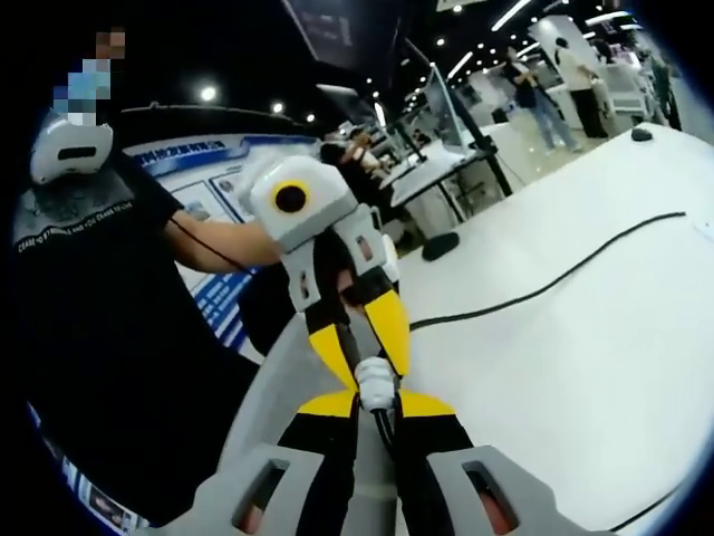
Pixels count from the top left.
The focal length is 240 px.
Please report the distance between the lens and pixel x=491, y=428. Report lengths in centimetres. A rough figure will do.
18 centimetres

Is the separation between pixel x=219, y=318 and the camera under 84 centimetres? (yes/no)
No

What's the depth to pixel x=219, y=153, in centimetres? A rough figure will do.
207 centimetres

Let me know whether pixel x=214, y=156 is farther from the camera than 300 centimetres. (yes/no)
No

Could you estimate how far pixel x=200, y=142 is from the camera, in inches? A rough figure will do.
73 inches

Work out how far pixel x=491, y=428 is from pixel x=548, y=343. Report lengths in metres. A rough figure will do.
0.12 metres

